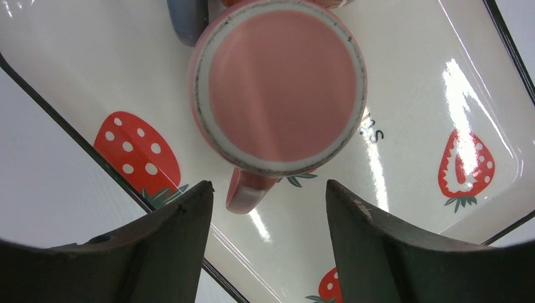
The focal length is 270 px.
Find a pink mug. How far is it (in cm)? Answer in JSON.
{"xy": [277, 72], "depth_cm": 8.6}
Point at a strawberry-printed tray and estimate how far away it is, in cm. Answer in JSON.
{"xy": [435, 161], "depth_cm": 20.9}
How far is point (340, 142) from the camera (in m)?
0.095
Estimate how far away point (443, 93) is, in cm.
19.6
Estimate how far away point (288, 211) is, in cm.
21.2
